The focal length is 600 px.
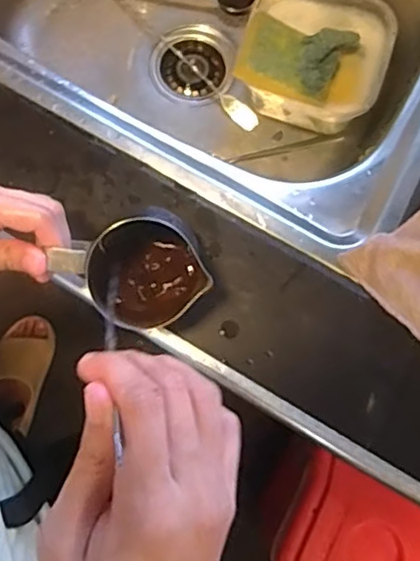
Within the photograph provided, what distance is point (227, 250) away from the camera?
486 millimetres

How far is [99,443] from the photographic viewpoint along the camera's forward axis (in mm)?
259

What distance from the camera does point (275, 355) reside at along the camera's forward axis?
0.474 meters

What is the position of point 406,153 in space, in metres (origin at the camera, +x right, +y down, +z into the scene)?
(0.172, -0.112, 0.511)

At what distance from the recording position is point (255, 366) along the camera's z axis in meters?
0.472

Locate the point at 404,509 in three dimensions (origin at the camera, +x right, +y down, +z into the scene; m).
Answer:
(0.270, 0.307, 0.900)

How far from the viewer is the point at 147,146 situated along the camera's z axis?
1.641ft

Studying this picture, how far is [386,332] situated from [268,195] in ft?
0.479

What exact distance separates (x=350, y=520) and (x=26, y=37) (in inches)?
30.37

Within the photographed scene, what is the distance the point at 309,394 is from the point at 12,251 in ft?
0.792

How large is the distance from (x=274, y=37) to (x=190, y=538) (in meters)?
0.505

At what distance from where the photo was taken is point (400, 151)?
51.5cm

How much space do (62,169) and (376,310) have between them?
0.918 ft

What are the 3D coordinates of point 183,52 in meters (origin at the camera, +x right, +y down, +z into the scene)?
(-0.034, -0.294, 0.730)

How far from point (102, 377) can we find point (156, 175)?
26.4cm

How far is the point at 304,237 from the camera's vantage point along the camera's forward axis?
491 mm

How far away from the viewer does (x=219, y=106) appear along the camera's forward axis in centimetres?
71.6

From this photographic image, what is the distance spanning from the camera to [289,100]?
0.613m
